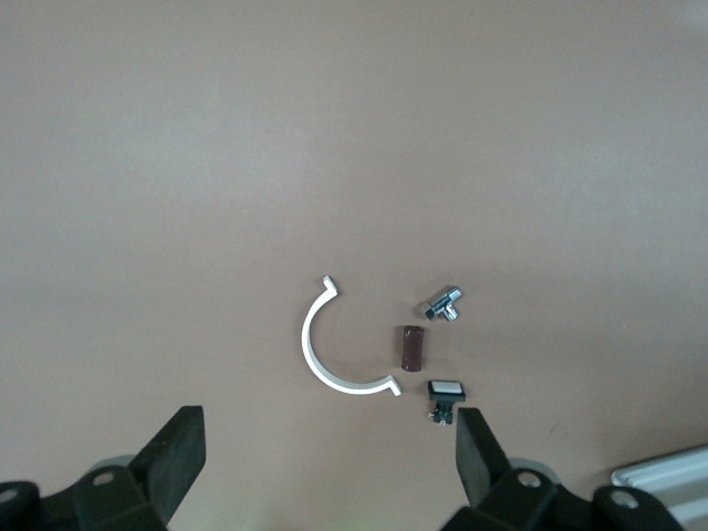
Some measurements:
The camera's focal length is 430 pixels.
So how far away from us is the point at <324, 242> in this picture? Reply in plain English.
From where the picture was taken, the point at <324, 242> is about 61.1 cm away.
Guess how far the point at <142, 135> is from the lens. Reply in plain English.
In camera coordinates, the point at <142, 135> has a depth of 59.4 cm.
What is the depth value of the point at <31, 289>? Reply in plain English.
The distance from the camera to the point at <31, 289> is 63.1 cm.
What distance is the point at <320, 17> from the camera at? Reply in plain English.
The camera sees the point at <320, 17> at a depth of 56.7 cm.
